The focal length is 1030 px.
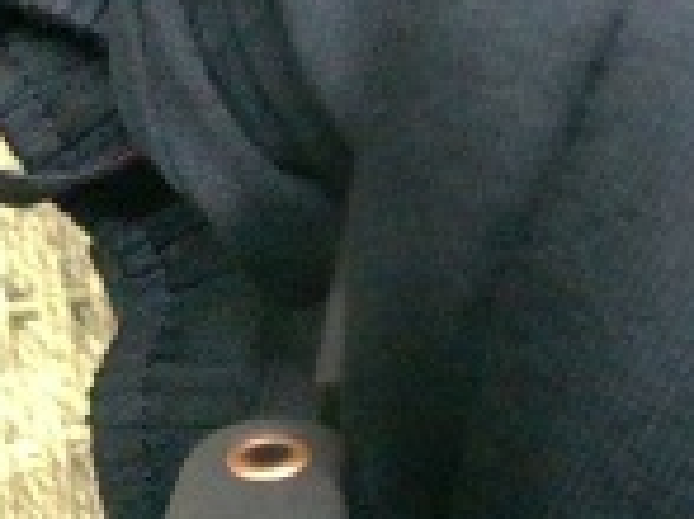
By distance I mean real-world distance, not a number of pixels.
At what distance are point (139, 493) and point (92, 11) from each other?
75mm

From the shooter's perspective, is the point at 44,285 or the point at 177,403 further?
the point at 44,285

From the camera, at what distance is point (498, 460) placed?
6.6cm

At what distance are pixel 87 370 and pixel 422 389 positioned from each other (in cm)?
14.1

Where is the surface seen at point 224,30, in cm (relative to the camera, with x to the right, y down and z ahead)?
(-1.3, -2.4, 10.9)

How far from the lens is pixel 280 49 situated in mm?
101

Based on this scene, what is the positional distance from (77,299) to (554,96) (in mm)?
153

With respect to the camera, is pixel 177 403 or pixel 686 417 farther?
pixel 177 403

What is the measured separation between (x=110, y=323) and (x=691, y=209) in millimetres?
157

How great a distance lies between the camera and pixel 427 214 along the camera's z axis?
7.0cm

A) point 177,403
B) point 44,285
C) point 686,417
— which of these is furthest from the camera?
point 44,285

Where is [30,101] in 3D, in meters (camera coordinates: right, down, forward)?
(-0.047, -0.024, 0.156)

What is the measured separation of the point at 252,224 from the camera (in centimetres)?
11.6

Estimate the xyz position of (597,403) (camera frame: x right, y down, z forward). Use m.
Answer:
(0.015, 0.009, 0.062)

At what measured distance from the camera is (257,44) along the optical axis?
10.3 cm

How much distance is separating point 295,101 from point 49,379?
118 mm

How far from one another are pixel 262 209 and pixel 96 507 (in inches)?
4.24

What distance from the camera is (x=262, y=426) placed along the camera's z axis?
0.291ft

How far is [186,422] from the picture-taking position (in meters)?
0.163

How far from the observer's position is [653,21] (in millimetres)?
63

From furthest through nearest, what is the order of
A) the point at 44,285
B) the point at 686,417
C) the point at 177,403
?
the point at 44,285 → the point at 177,403 → the point at 686,417

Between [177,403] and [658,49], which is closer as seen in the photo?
[658,49]

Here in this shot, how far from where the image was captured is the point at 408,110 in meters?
0.070
